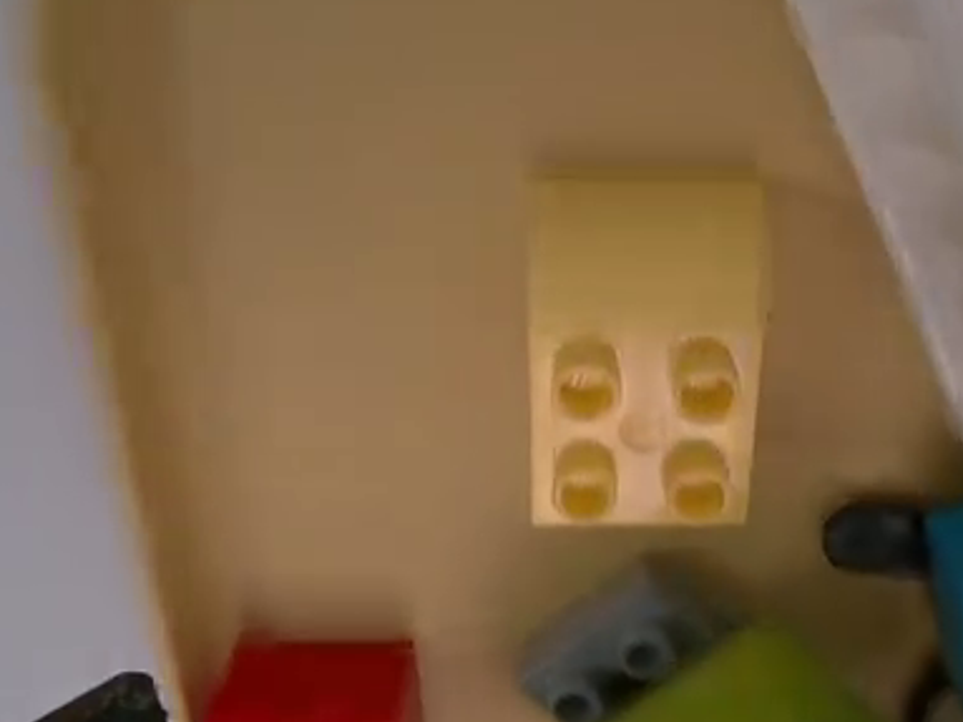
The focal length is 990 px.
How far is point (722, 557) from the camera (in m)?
0.174
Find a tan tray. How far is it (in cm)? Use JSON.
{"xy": [340, 8], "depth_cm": 13.3}
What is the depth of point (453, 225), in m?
0.147
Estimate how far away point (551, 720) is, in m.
0.188
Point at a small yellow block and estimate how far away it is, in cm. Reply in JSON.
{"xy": [649, 267], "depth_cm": 13.4}
